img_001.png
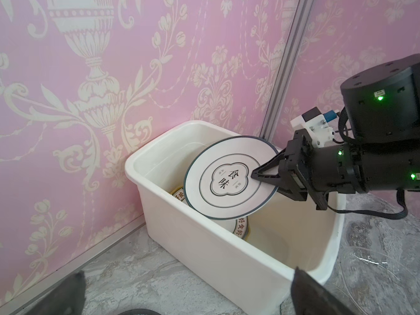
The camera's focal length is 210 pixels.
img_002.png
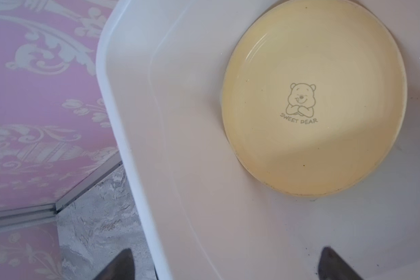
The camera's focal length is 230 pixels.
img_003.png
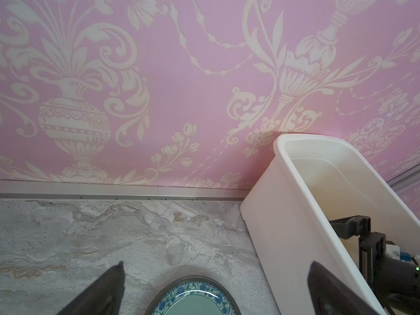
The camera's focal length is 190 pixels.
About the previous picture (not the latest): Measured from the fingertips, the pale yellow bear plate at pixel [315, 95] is 8 inches away.
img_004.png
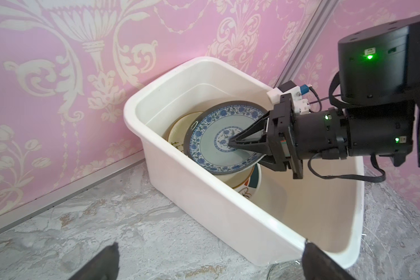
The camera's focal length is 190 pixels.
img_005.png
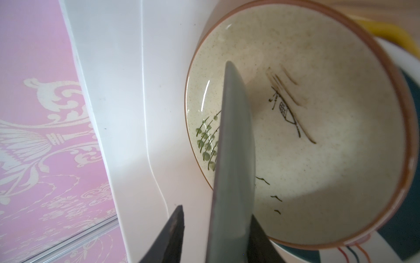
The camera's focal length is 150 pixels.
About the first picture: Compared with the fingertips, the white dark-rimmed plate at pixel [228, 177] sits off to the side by 3 inches right.
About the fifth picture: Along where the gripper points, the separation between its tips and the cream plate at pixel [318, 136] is 1 inch.
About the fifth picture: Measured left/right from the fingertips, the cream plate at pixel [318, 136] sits 3 inches right.
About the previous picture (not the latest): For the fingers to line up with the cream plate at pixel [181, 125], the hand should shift 2 inches left.
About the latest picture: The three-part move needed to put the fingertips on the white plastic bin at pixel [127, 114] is 3 inches left, 1 inch up and 3 inches forward.
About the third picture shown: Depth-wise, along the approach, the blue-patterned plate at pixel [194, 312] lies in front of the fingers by 4 inches.
